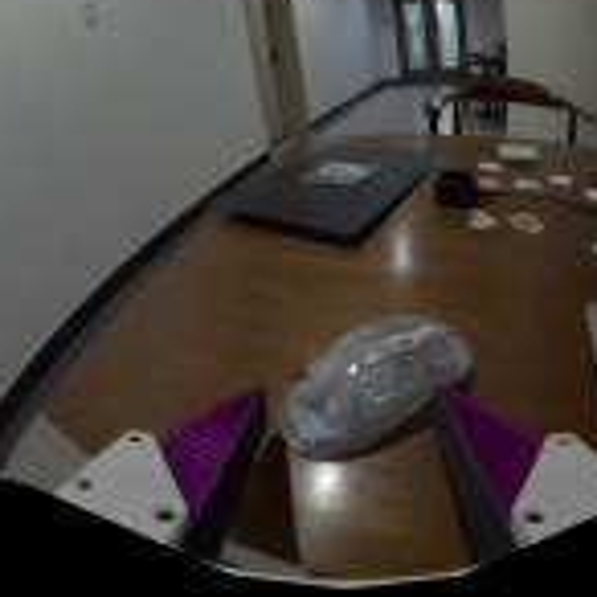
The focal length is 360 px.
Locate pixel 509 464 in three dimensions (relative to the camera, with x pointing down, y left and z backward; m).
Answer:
(0.053, -0.061, -0.086)

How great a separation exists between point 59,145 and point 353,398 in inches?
70.76

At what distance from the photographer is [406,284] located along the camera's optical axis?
0.968 feet

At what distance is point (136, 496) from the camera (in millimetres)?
76

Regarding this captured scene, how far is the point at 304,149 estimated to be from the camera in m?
0.664

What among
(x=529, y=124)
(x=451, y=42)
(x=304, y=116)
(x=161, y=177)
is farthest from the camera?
(x=451, y=42)

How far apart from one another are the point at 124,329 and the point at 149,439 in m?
0.248

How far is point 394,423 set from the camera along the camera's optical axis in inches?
7.31

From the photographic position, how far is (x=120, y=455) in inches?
3.64

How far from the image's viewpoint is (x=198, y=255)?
0.407 m

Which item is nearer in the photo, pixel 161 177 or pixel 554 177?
pixel 554 177

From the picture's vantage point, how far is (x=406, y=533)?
0.144 m

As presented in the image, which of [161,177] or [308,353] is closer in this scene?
[308,353]

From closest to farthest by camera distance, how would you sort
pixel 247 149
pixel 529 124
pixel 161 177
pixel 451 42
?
pixel 529 124, pixel 161 177, pixel 247 149, pixel 451 42

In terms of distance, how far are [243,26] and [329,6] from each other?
213.3cm

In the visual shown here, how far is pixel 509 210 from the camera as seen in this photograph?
0.356 m

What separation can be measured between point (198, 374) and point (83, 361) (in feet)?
0.444

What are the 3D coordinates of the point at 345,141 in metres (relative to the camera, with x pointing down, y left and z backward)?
(-0.314, -0.088, -0.664)

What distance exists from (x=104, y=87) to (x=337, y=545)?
2037 mm

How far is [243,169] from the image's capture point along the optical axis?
9.203 ft

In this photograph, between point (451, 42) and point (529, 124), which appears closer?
point (529, 124)

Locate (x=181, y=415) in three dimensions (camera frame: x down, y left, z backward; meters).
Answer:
(0.082, 0.083, -0.233)

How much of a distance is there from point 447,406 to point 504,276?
0.193 metres
